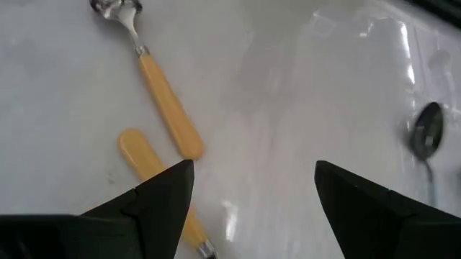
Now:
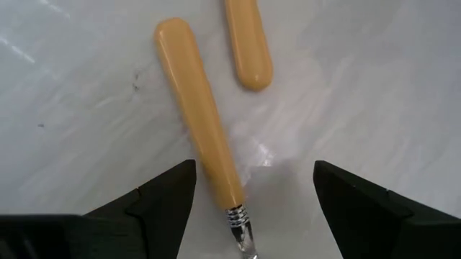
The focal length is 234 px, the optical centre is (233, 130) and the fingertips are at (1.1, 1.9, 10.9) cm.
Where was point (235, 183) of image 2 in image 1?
[199, 227]
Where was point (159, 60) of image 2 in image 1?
[123, 158]
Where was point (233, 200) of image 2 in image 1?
[200, 239]
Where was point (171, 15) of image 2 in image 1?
[126, 128]
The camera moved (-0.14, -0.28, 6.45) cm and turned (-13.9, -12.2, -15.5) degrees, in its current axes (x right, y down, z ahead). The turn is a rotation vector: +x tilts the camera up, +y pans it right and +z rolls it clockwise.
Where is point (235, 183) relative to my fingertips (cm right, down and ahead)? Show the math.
In image 1: (199, 227)
Lens distortion: small
Corrected for the turn = (199, 227) rotated by (13.9, 12.2, 15.5) degrees = (234, 160)
Shift in y = 160 - 183 = -23 px
Pixels from centre = 160 - 130 = 30 px
Depth = (focal length * move down - pixels from centre * move ahead) / shift = (234 * (-0.28) - 30 * 6.45) / (-23) = (-65.52 - 193.5) / (-23) = -259.02 / (-23) = 11.3 cm
Right of the camera = (x - centre x) * depth / focal length = (235 - 233) * 11.3 / 234 = 0.1 cm
Down from the camera = (y - centre y) * depth / focal length = (183 - 130) * 11.3 / 234 = 2.6 cm
Offset = (right, down, depth) - fingertips = (0.1, 2.6, 11.3) - (1.1, 1.9, 10.9) = (-1.0, 0.7, 0.4) cm
Between the fingers? yes
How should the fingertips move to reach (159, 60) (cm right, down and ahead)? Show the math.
In image 1: (123, 158)
Lens distortion: small
Corrected for the turn = (123, 158) rotated by (13.9, 12.2, 15.5) degrees = (182, 79)
Shift in x = 182 - 159 = 23 px
Pixels from centre = 182 - 233 = -51 px
Depth = (focal length * move right - pixels from centre * move ahead) / shift = (234 * (-0.14) - (-51) * 6.45) / 23 = (-32.76 - (-328.95)) / 23 = 296.19 / 23 = 12.9 cm
Right of the camera = (x - centre x) * depth / focal length = (159 - 233) * 12.9 / 234 = -4.1 cm
Down from the camera = (y - centre y) * depth / focal length = (60 - 130) * 12.9 / 234 = -3.9 cm
Offset = (right, down, depth) - fingertips = (-4.1, -3.9, 12.9) - (1.1, 1.9, 10.9) = (-5.2, -5.8, 2.0) cm
Between the fingers? no
